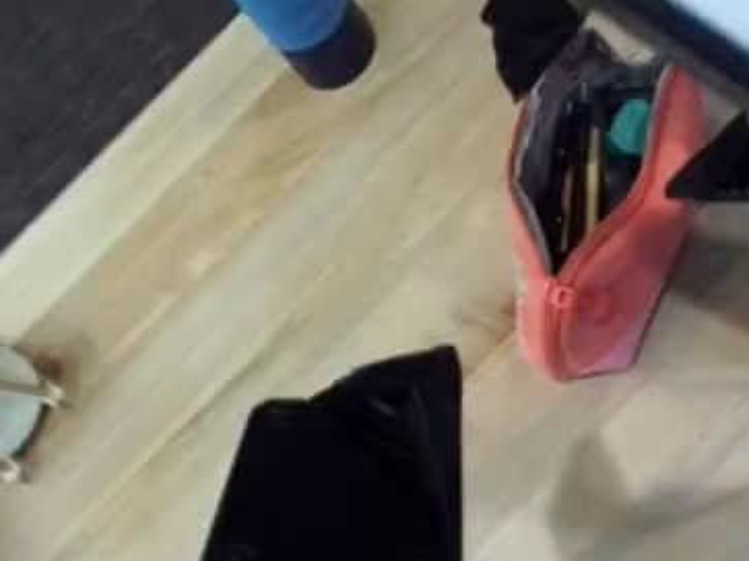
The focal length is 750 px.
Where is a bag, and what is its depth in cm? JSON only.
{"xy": [601, 225], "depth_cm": 44.6}
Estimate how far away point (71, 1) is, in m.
2.041
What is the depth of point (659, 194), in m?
0.461
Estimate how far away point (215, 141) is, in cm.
65.7
